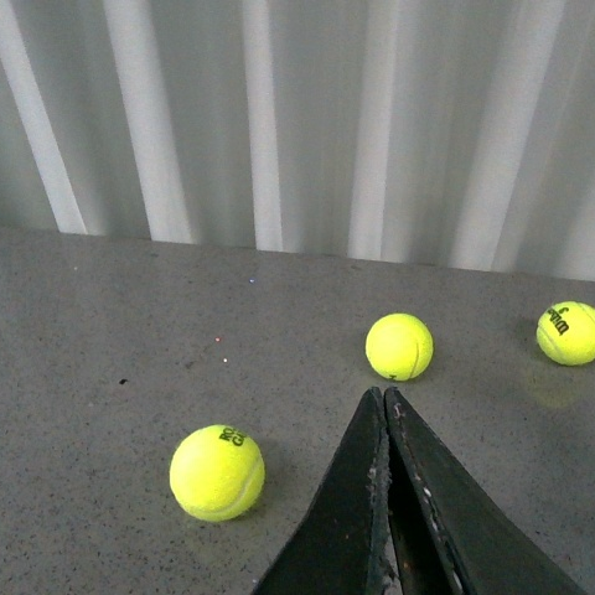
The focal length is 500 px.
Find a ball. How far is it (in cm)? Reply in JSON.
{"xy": [218, 470], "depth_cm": 33.5}
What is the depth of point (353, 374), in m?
0.502
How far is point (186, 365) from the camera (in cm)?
50.2
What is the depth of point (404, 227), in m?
0.670
